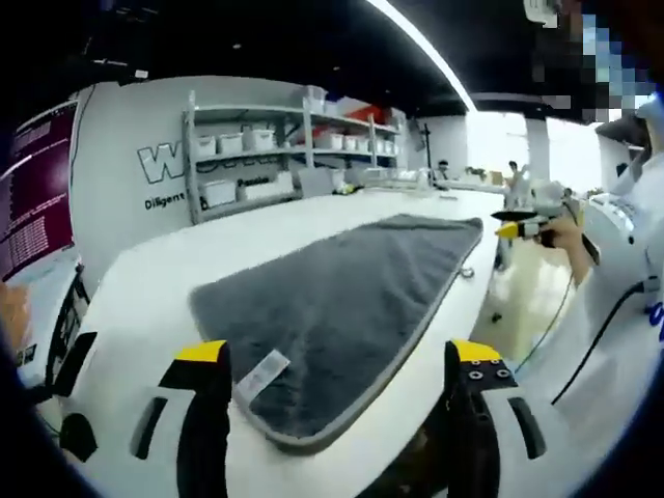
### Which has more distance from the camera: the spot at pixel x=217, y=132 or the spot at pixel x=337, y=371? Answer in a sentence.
The spot at pixel x=217, y=132 is the more distant one.

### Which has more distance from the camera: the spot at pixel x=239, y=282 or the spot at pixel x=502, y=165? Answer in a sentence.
The spot at pixel x=502, y=165 is the more distant one.

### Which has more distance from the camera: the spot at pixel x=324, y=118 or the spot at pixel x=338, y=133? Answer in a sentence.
The spot at pixel x=338, y=133 is the more distant one.

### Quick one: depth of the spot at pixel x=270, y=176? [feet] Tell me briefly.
Estimated at 10.0 ft.

